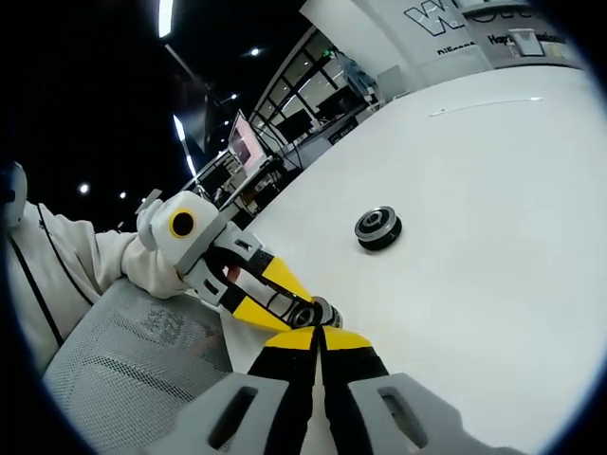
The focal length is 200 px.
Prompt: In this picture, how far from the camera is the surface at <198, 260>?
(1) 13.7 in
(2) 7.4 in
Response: (2)

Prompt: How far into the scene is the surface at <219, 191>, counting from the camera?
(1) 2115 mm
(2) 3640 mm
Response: (2)

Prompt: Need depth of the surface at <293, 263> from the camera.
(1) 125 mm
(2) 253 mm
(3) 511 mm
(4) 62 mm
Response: (2)

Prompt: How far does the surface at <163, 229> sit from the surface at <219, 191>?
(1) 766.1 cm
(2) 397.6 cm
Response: (2)

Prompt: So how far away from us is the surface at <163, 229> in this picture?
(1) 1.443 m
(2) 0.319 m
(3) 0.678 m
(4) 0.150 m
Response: (4)

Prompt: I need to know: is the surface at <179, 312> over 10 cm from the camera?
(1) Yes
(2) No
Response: (1)

